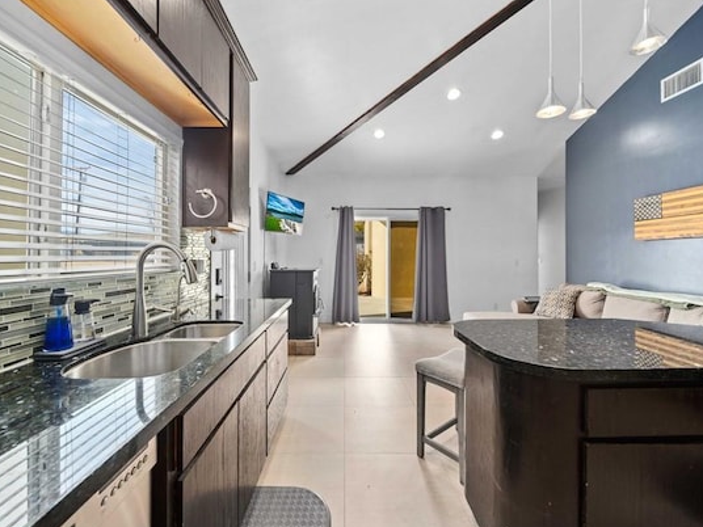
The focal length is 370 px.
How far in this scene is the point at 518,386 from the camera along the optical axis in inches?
49.9

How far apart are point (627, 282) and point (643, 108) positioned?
2012mm

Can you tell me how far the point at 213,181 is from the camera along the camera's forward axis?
2.25 meters

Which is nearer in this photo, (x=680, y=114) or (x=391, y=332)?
(x=680, y=114)

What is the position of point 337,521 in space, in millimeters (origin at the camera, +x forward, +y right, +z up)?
(1705, -66, -1205)

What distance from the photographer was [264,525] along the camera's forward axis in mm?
1616

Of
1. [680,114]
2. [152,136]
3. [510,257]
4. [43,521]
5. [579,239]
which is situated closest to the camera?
[43,521]

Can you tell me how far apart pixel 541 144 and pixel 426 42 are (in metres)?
3.22

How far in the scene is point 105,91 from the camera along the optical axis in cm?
156

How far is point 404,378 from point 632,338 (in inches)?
97.2

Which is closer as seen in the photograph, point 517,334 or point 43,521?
point 43,521

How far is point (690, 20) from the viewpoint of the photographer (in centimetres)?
369

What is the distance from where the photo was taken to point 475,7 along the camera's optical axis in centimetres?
330

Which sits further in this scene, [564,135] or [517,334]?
[564,135]

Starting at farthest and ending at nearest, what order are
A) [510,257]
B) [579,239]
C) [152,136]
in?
1. [510,257]
2. [579,239]
3. [152,136]

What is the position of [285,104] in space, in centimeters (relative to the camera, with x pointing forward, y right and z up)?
(430, -78, 186)

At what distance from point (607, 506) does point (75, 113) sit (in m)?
2.35

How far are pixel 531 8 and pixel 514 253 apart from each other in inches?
169

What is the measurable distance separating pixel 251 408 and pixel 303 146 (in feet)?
15.2

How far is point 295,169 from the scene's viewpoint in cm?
632

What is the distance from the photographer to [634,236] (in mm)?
4380

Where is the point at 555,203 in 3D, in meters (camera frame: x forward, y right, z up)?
(8.16, 4.45, 1.30)

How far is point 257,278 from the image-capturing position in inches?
189
